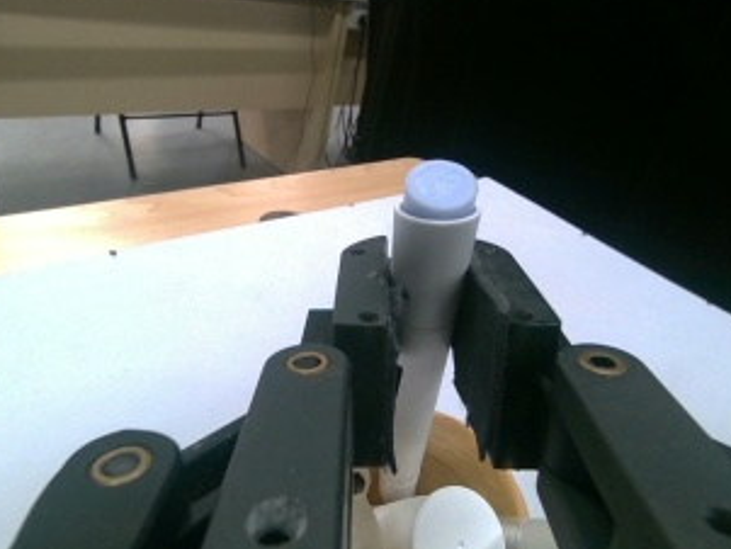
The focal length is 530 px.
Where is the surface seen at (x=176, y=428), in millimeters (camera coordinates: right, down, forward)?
(-87, 71, 241)

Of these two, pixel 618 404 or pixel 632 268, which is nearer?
pixel 618 404

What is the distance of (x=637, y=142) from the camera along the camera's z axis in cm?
101.5

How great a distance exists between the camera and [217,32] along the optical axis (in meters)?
1.449

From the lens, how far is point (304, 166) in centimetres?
190.2

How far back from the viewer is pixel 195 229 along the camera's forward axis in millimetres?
418

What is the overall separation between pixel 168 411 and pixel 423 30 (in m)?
1.290

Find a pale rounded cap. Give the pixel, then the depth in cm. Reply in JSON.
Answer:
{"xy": [440, 190], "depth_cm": 9.1}

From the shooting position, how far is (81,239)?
37.8 centimetres

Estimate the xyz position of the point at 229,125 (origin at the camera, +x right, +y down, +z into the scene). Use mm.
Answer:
(-610, -671, 2366)

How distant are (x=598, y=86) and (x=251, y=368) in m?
1.031

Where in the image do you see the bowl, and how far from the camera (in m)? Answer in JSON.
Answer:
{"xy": [460, 450], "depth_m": 0.172}

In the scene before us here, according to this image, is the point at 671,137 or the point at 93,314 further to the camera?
the point at 671,137

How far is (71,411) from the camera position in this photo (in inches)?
9.35

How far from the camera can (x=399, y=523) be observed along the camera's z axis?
0.128 metres

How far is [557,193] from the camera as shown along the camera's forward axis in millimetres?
1153

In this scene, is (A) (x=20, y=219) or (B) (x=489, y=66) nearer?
(A) (x=20, y=219)

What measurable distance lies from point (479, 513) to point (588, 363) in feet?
0.245

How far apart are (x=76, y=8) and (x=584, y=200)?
4.006 feet
